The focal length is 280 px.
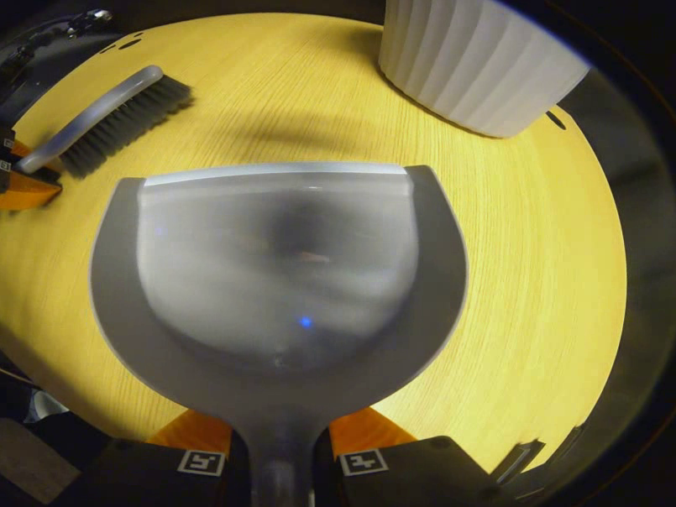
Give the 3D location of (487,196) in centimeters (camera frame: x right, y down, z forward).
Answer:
(12.8, -5.5, 19.7)

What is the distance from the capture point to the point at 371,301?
0.153 metres

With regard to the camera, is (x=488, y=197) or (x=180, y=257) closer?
(x=180, y=257)

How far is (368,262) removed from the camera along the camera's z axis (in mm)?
159

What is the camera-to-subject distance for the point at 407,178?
173 millimetres

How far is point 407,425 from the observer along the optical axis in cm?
14.0

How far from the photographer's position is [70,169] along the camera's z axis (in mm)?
132

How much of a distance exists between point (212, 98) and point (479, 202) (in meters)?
0.250

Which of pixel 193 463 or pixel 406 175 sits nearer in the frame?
pixel 193 463

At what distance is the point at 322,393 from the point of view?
0.115 m

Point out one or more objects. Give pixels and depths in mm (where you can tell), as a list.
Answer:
- dustpan (275, 295): 145 mm
- white ribbed bin (478, 60)

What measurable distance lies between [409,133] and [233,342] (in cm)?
22.1

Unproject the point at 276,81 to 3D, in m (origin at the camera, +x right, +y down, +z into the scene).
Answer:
(-0.046, -0.187, 0.203)

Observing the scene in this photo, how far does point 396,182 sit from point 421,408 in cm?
16.9

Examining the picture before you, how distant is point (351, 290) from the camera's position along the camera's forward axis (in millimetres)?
153

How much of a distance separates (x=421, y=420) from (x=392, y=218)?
0.152 metres

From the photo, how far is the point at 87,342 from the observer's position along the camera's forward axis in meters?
0.118
